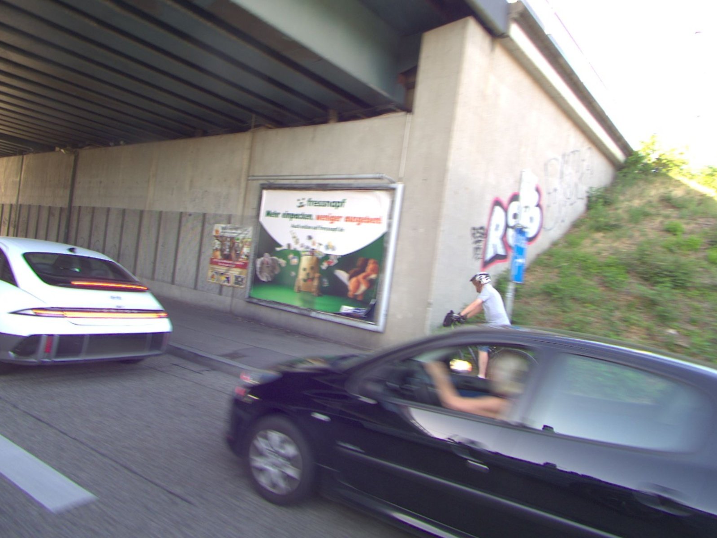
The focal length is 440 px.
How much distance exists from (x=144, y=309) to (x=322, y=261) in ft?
14.6

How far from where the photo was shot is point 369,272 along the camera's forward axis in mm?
8624

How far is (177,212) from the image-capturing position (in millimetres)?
12611

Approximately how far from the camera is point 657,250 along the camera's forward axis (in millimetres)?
9920

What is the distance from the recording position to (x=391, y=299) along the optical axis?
8.45 m

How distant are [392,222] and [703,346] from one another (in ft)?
17.2

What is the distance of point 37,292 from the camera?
4.65 m

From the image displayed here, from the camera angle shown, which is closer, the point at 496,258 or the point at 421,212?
the point at 421,212

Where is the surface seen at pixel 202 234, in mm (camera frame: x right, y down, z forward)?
(-4203, -901, 11800)

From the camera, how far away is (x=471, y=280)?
902 centimetres

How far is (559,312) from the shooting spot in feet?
28.7

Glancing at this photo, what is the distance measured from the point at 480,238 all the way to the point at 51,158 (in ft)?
58.0

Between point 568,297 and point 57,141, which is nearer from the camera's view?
point 568,297

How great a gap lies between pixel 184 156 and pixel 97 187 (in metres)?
5.09

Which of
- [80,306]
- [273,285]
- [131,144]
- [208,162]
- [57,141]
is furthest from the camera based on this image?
[57,141]

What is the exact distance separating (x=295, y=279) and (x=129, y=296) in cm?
461

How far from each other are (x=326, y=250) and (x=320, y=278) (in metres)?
0.58

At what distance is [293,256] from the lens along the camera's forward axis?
384 inches

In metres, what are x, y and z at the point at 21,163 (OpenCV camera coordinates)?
(-15.16, -4.56, 19.62)

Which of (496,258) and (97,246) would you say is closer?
(496,258)

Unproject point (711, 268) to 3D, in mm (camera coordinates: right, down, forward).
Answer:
(7552, 2, 9678)

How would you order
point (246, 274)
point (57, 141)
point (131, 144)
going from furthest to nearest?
point (57, 141) → point (131, 144) → point (246, 274)

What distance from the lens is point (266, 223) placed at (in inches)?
407
